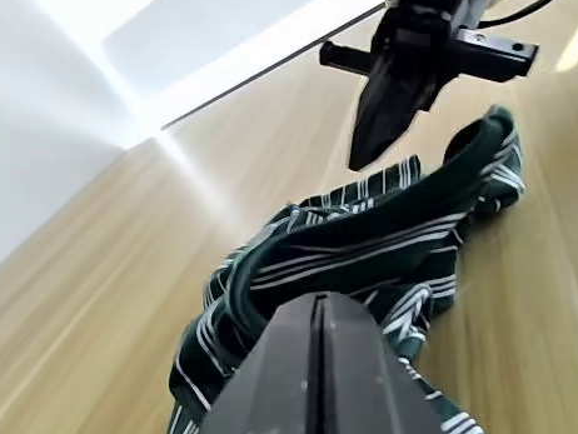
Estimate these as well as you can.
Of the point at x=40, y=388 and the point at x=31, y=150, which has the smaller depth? the point at x=40, y=388
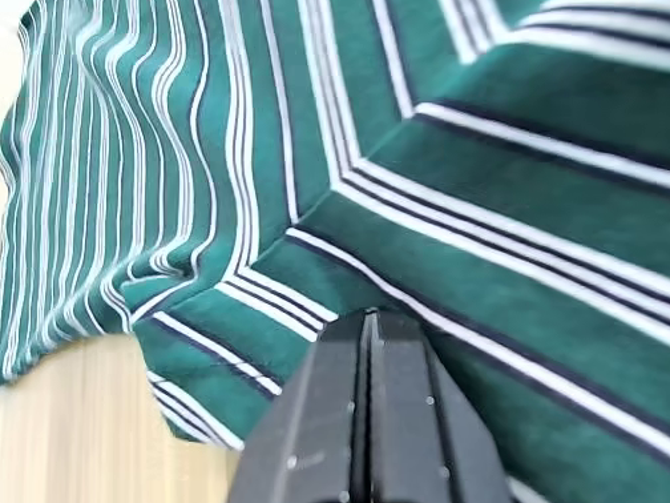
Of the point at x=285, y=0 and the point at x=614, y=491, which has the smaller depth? the point at x=614, y=491
